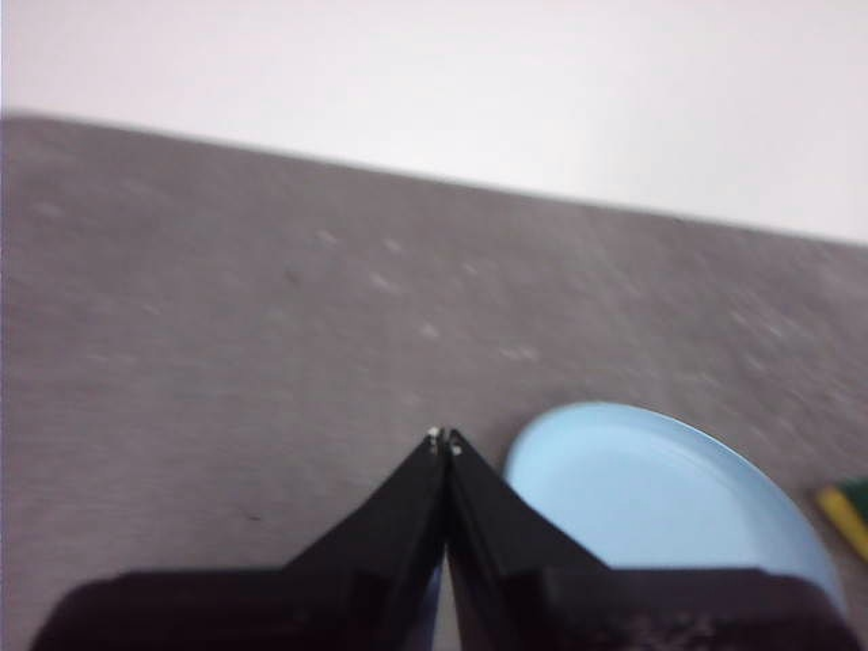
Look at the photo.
The lateral correction needed for the plate at (651,490) is to the right.
Seen from the hand camera, aiming at the plate at (651,490) calls for a shift down.
The forward distance from the fingertips along the approach axis to the plate at (651,490) is 23.9 cm.
